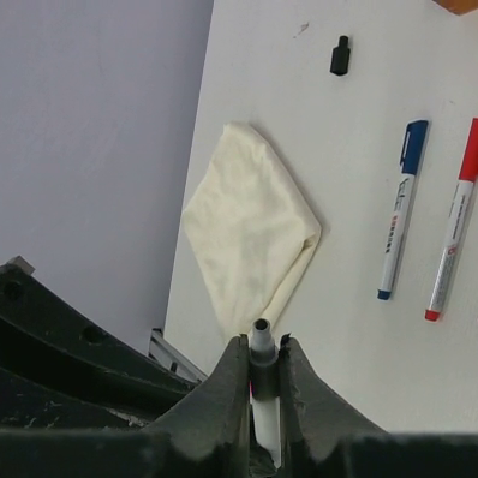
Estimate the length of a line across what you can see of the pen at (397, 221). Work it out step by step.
Real size ≈ 13.9 cm
Opposite edges: (382, 300), (418, 121)
Size in the image = sqrt((418 - 382)^2 + (300 - 121)^2) = 183 px
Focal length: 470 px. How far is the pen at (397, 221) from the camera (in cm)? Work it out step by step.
Distance = focal length * real size / size in the image = 470 * 13.9 / 183 = 35.7 cm
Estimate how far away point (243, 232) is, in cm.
55.5
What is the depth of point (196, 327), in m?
0.674
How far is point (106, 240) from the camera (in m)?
0.755
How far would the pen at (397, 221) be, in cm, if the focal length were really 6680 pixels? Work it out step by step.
Distance = focal length * real size / size in the image = 6680 * 13.9 / 183 = 507.4 cm
